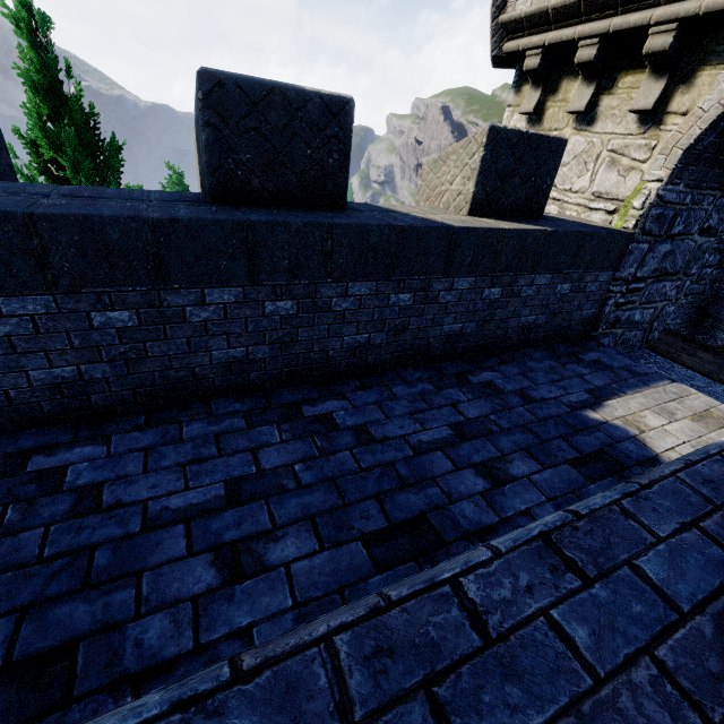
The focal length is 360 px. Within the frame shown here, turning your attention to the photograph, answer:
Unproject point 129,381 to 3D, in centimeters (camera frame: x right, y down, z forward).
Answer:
(-203, 17, 316)

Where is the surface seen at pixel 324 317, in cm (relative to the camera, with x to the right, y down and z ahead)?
(-38, -45, 366)

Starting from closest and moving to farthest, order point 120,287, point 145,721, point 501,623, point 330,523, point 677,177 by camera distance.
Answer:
point 145,721 < point 501,623 < point 330,523 < point 120,287 < point 677,177

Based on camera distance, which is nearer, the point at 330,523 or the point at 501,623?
the point at 501,623

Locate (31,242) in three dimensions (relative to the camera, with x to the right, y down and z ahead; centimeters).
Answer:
(-221, -80, 242)

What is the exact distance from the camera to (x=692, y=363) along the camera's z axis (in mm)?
6691

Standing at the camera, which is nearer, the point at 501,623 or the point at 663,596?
the point at 501,623

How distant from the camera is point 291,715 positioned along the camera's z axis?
917mm

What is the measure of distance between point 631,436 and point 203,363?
14.5ft

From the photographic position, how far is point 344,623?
1104 mm

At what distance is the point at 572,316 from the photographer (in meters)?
5.49

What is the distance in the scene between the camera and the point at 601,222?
5.62 metres

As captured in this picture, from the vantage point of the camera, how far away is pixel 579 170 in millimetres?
5812

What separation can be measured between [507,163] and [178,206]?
3.74m

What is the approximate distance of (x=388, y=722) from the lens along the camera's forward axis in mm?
926

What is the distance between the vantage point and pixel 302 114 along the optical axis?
3240 millimetres

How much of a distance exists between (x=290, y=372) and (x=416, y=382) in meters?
1.46

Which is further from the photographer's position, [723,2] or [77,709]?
[723,2]

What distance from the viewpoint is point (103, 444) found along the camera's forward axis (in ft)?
9.66

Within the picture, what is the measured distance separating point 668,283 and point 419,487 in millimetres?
6156

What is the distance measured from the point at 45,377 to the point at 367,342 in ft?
9.33

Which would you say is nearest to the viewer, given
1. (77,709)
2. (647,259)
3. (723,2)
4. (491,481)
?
(77,709)

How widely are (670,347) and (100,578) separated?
9324 mm
